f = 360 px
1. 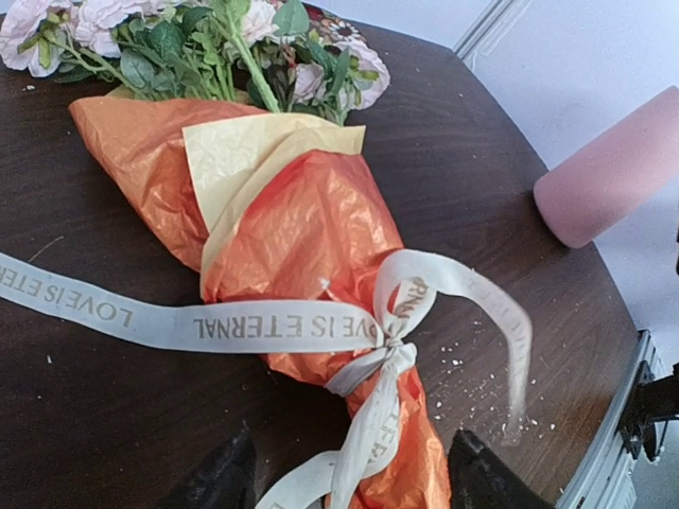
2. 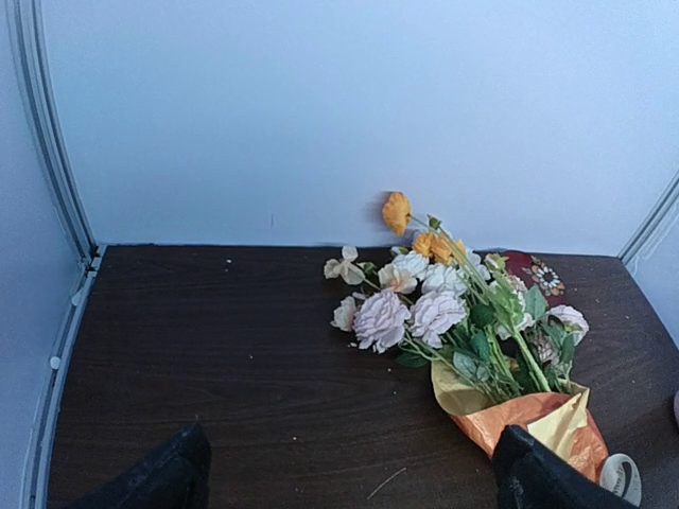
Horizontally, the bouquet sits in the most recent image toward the right.
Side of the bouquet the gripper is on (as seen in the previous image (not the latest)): right
